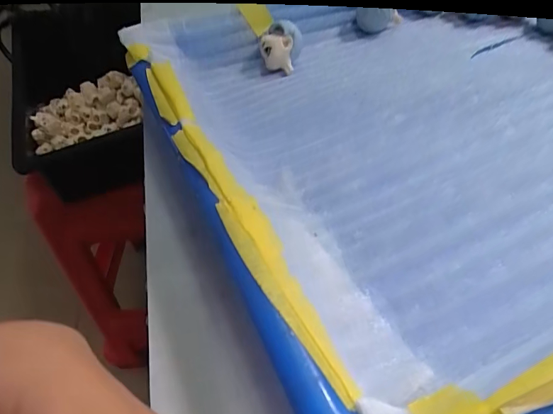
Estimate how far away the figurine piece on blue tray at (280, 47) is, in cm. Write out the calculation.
Endpoints: (286, 19), (286, 75)
Physical size ≈ 3.3 cm
Apparent size = 75 − 19 = 56 px
Focal length ≈ 400 px
Depth = focal length × physical size ÷ apparent size = 400 × 3.3 ÷ 56 = 23.6 cm
